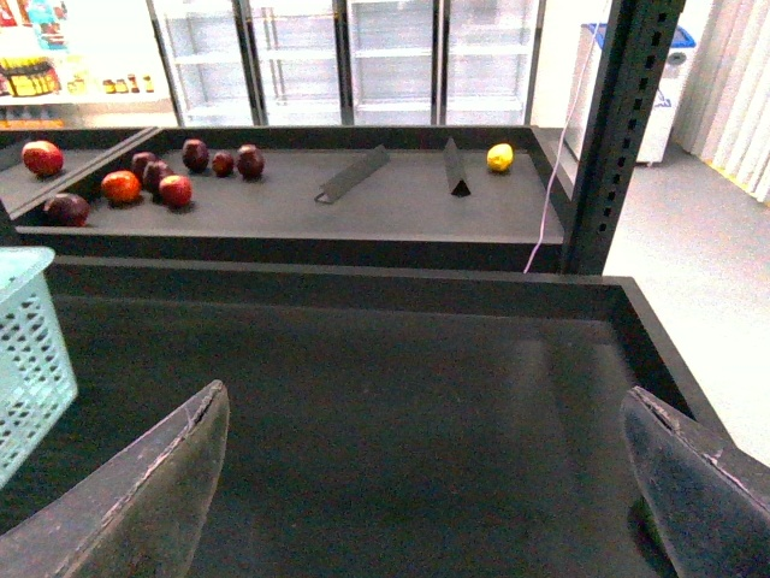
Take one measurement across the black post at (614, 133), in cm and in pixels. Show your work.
True span: about 7.0 cm
Edges: (588, 125), (640, 141)
Span in the image = sqrt((640 - 588)^2 + (141 - 125)^2) = 54 px
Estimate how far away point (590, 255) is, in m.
0.75
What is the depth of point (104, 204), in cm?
118.9
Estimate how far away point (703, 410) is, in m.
0.52
